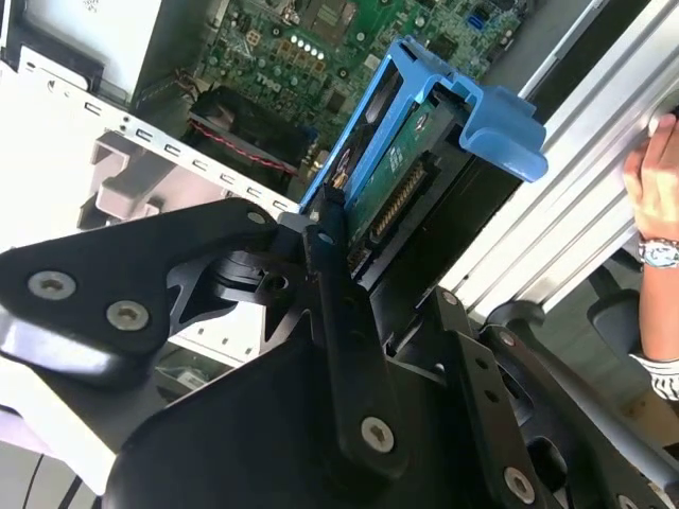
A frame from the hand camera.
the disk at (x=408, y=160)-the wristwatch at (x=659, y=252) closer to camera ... the disk
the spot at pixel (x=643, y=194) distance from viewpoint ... 0.45 m
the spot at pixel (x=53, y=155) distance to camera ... 0.50 m
